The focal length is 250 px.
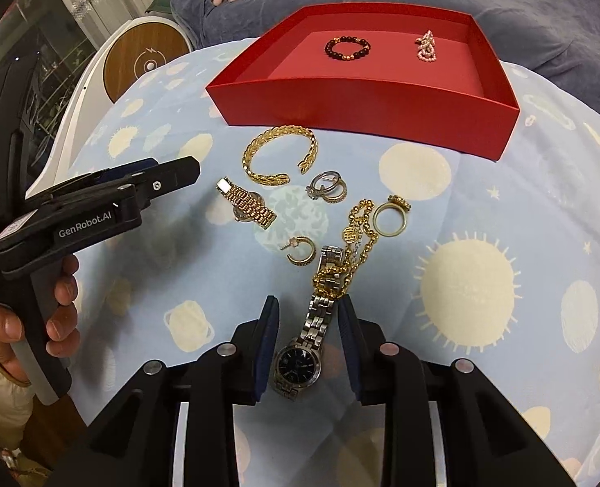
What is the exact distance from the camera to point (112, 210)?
0.086 metres

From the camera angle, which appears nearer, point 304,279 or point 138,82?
point 304,279

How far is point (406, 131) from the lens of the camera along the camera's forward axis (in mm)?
153

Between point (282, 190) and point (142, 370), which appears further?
point (282, 190)

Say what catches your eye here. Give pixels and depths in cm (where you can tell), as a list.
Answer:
- gold cuff (281, 154): 18.6 cm
- dark bead bracelet (347, 49)
- gold ring (391, 216)
- gold watch band (247, 204)
- hoop earring (301, 249)
- gold chain (354, 249)

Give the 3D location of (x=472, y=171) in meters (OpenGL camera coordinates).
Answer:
(0.118, 0.049, -0.138)

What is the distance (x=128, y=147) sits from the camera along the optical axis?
0.284m

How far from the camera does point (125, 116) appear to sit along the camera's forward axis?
0.320 metres

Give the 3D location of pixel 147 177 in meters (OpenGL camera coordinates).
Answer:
(-0.083, 0.035, -0.115)

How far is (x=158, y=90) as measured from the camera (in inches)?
13.16

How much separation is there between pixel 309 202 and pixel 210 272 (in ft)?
0.263

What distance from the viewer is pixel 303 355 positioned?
11.8 cm

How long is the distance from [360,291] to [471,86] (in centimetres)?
22.7

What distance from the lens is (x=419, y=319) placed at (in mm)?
116

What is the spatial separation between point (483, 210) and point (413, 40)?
261mm

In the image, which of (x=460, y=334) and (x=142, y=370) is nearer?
(x=142, y=370)

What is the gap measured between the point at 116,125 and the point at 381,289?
0.474 meters

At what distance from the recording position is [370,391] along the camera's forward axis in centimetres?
6.5
